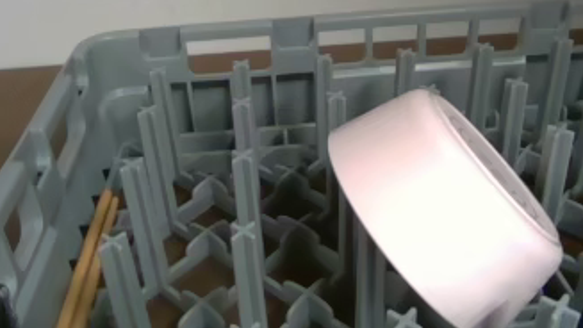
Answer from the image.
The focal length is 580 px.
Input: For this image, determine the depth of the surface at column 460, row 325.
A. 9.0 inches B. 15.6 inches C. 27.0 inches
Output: A
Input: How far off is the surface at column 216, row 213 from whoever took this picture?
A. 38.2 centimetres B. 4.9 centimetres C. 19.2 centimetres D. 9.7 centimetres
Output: A
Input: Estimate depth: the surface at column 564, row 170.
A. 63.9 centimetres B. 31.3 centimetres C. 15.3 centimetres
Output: B
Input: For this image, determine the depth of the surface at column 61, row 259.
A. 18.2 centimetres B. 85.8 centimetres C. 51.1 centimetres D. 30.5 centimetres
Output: D
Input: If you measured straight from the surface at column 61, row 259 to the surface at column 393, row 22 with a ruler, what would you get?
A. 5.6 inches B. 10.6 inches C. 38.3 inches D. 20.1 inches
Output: B
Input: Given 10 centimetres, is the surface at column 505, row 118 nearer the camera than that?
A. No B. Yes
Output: A
